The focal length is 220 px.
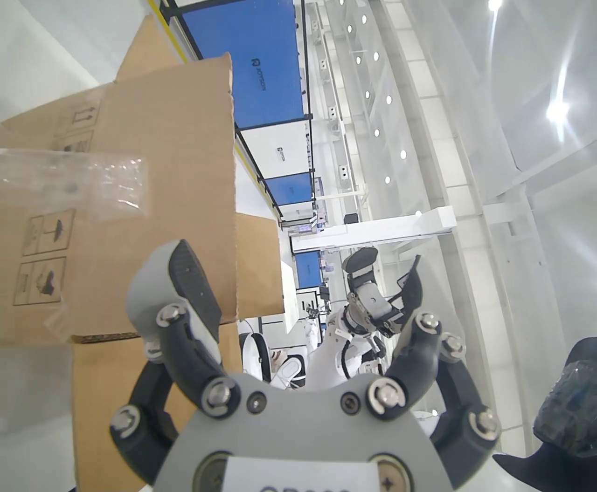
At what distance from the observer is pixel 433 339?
0.073 meters

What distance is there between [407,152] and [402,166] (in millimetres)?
415

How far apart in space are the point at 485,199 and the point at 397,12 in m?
6.302

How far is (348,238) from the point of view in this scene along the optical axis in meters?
6.364

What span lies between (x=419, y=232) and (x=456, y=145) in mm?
2486

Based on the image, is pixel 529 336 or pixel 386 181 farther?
pixel 386 181

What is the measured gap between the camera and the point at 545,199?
3.959 metres

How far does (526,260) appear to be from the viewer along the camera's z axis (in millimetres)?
4549

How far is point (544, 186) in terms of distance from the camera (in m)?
3.941

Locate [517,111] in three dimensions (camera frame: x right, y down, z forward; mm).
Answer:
(4290, -2723, 4105)

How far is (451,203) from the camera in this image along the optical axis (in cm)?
554.1

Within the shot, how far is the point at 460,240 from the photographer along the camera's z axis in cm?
540.8

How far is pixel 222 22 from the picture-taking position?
1.794 meters

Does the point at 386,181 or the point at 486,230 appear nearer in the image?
the point at 486,230

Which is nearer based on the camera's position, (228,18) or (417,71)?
(228,18)

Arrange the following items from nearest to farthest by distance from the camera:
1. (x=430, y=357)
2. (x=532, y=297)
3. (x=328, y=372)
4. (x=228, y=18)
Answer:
(x=430, y=357) < (x=328, y=372) < (x=228, y=18) < (x=532, y=297)

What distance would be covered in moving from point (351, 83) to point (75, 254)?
909.9 centimetres

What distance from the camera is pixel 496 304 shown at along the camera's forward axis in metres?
5.041

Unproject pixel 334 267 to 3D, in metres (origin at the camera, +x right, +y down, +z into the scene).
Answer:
(1.069, 0.766, 7.863)

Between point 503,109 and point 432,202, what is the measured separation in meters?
2.614

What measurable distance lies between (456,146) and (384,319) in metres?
7.179

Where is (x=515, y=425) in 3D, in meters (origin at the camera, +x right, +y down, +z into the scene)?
(4.792, 4.092, 4.460)

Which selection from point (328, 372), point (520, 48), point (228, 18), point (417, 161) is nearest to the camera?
point (328, 372)
